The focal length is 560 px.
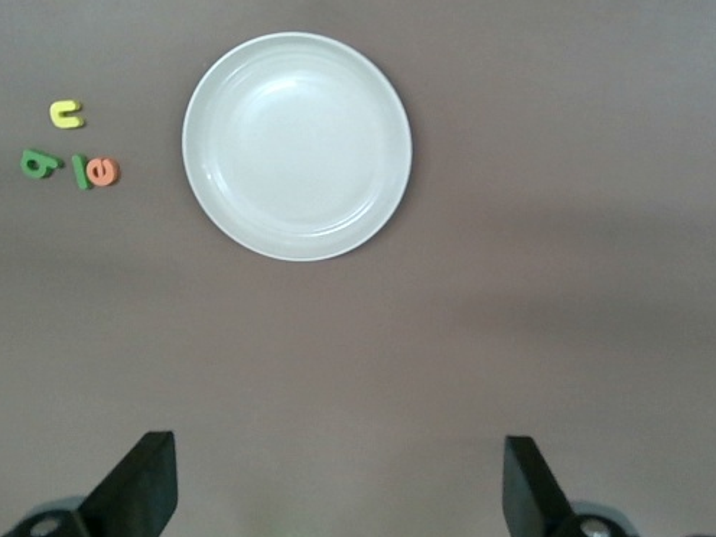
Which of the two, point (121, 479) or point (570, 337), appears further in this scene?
point (570, 337)

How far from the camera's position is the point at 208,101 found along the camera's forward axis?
1.588 ft

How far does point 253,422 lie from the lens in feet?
1.97

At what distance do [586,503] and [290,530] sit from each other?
329 millimetres

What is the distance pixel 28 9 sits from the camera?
0.48 meters

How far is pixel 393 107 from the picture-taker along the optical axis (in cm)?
47.2

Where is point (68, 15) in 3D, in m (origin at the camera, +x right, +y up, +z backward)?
(-0.251, 0.220, -0.482)

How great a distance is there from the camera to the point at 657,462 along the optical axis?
58.4cm

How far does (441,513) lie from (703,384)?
308 millimetres

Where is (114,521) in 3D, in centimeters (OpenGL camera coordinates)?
(-5.1, -5.3, -12.0)

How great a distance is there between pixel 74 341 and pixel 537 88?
1.693 ft

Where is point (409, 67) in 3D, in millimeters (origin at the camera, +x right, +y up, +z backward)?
(45, 176, -477)

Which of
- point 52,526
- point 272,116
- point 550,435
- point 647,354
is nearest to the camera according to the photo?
point 52,526

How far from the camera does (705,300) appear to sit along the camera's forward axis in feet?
1.72

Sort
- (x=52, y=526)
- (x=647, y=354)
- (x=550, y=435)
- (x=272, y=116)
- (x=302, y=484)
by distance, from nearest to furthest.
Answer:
(x=52, y=526) → (x=272, y=116) → (x=647, y=354) → (x=550, y=435) → (x=302, y=484)

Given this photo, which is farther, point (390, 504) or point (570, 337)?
point (390, 504)

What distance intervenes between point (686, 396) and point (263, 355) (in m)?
0.43

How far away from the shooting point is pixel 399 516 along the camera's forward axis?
0.63 metres

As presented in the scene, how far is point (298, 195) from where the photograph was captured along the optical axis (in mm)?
517

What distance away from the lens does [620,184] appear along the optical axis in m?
0.50

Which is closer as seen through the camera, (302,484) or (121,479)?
(121,479)

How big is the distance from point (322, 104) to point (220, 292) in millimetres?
209

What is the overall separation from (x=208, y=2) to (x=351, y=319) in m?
0.32
